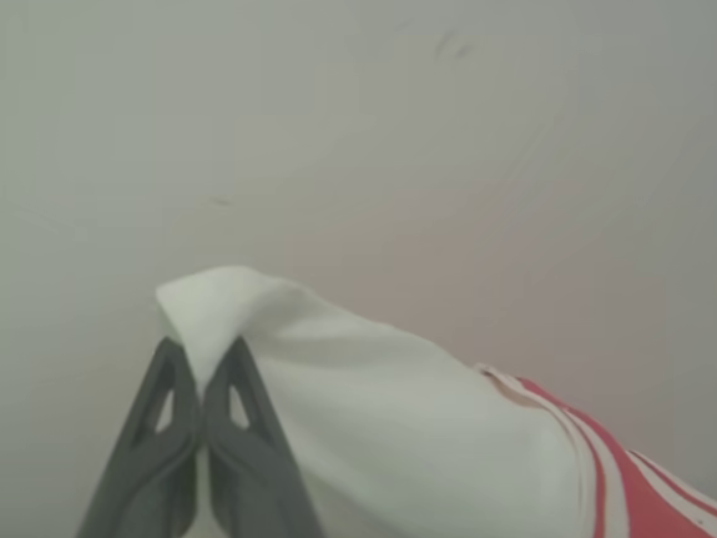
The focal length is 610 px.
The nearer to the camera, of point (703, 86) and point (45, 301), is point (45, 301).
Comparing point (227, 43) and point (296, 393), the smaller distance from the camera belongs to point (296, 393).
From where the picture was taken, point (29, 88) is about 288 mm away.
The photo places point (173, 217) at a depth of 329 mm.
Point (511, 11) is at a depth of 337 mm.
